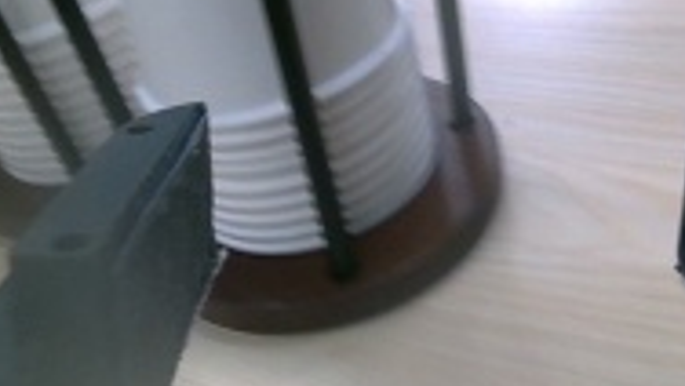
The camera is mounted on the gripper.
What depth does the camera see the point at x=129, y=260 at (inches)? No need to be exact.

About 3 inches.

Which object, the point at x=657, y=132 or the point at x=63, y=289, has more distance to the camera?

The point at x=657, y=132.

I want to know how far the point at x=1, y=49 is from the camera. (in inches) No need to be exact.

About 9 inches.

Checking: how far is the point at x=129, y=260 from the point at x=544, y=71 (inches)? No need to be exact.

About 9 inches.

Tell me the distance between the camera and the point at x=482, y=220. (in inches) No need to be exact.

About 8 inches.

